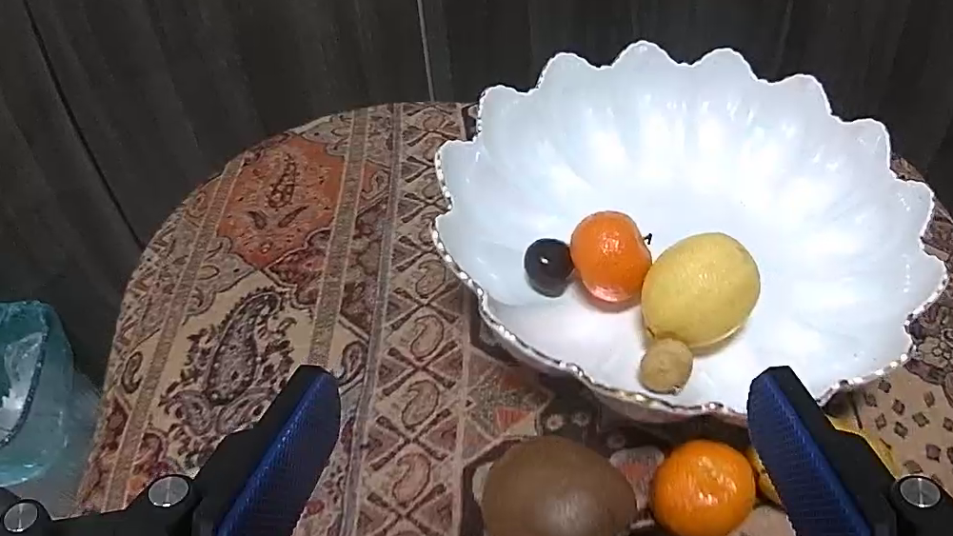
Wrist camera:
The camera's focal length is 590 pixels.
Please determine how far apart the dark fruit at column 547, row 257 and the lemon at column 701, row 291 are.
0.086 metres
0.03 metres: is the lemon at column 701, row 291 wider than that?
Yep
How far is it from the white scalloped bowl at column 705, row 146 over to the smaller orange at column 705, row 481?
It comes to 0.245 metres.
